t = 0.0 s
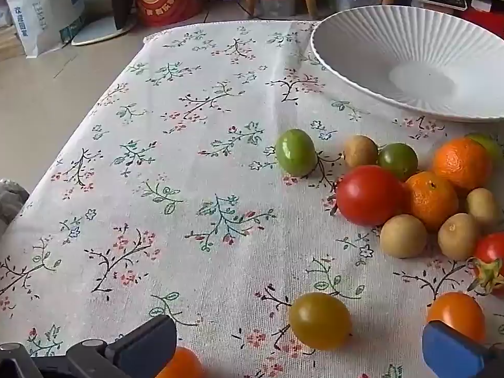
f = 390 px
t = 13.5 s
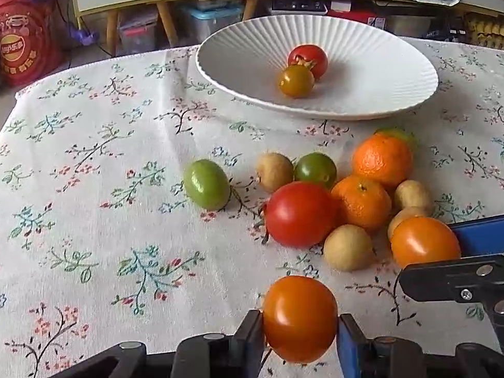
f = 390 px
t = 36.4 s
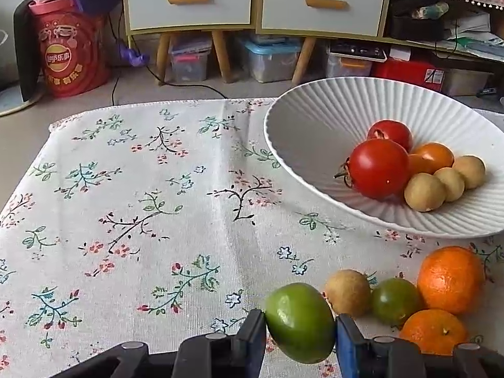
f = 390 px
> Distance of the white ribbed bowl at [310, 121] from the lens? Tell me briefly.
295 millimeters from the camera.
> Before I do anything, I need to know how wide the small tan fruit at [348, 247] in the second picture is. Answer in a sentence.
It's about 28 millimeters across.
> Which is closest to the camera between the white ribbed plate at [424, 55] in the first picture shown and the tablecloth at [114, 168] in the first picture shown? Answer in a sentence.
The tablecloth is nearer the lens.
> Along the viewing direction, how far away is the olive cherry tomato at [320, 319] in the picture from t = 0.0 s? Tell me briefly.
177 millimeters from the camera.
